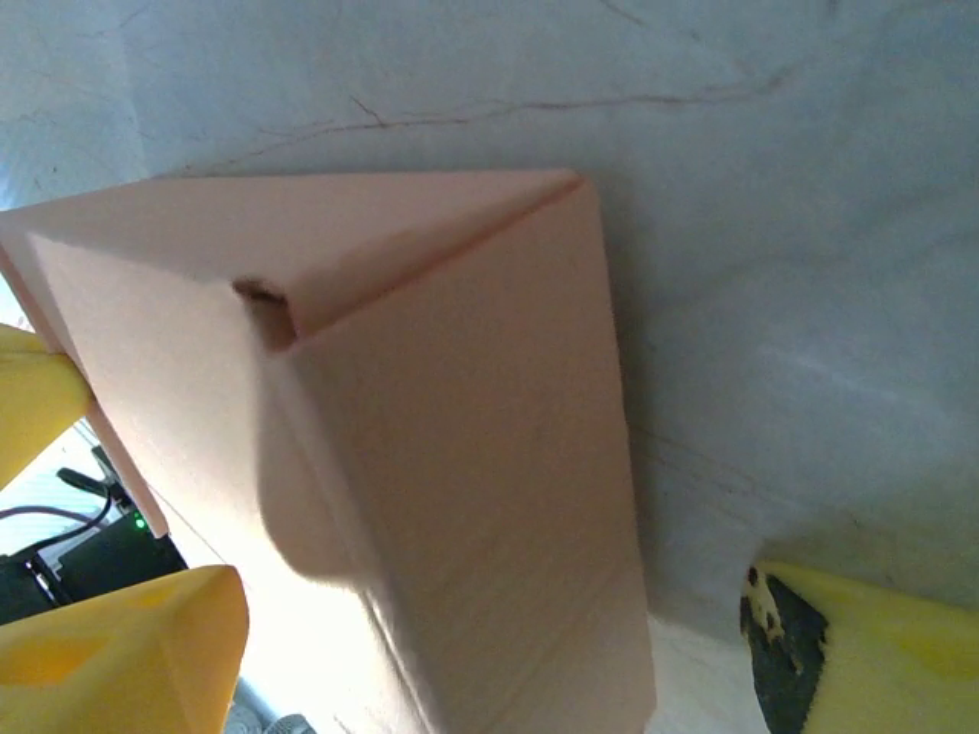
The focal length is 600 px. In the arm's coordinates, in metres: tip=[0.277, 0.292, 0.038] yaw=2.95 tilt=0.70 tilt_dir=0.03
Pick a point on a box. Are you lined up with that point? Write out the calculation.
Box: at (461, 461)
Where the gripper would land if it went straight down: (492, 595)
Error right in the image ≈ 0.003 m
Error up in the image ≈ 0.035 m
Image right, in the arm's axes = (cos(yaw), sin(yaw)) = (cos(2.95), sin(2.95)) = (-0.982, 0.190)
Image up, in the arm's axes = (-sin(yaw), cos(yaw)) = (-0.190, -0.982)
Move = error right × image right + error up × image up = 0.003 × (-0.982, 0.190) + 0.035 × (-0.190, -0.982) = (-0.010, -0.034) m
New position = tip + move = (0.277, 0.292) + (-0.010, -0.034) = (0.267, 0.258) m
Distance to move = √((-0.010)² + (-0.034)²) = 0.035 m
Lined up (within 0.02 m)? 0.035 ≥ 0.02, so no
